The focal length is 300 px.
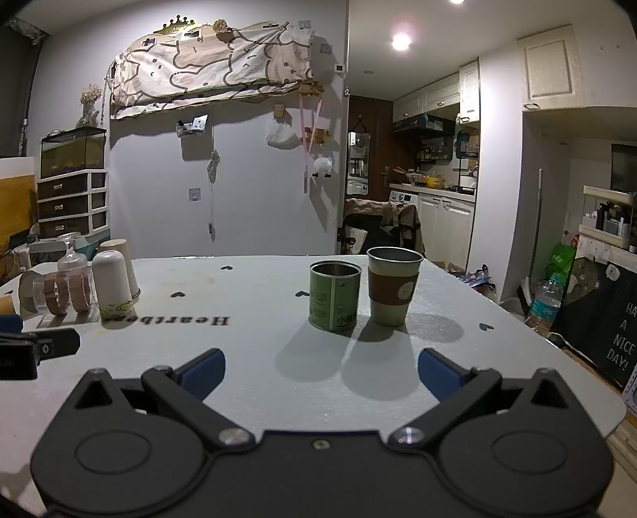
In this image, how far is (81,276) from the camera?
1.243 ft

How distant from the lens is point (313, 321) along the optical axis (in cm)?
42.1

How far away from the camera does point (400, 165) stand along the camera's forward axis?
3.435m

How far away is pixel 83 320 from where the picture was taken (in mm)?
374

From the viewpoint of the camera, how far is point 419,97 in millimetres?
2605

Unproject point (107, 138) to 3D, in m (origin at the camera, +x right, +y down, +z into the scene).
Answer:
(-1.009, -0.597, 1.085)

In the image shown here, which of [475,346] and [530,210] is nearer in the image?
[475,346]

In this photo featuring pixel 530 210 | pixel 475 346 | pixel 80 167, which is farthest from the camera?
pixel 530 210

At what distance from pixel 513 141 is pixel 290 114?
1.294 meters

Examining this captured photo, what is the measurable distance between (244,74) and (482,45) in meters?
1.543

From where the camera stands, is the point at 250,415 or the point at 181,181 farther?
the point at 181,181

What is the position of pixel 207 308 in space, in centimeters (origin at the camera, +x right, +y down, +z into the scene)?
(-18.1, 7.9, 45.7)

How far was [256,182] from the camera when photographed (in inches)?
50.24

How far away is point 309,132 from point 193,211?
629mm

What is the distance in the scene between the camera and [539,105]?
1.115 metres

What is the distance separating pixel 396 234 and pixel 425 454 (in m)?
1.503

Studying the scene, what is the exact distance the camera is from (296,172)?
1287 millimetres

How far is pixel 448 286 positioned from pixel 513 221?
50.27 inches

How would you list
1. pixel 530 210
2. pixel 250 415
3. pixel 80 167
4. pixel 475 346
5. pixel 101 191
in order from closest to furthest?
1. pixel 250 415
2. pixel 475 346
3. pixel 80 167
4. pixel 101 191
5. pixel 530 210

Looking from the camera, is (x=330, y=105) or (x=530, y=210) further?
(x=530, y=210)

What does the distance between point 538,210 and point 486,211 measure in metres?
0.431

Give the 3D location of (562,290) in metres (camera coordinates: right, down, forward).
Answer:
(1.308, 0.145, 1.204)

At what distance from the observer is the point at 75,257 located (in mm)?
448
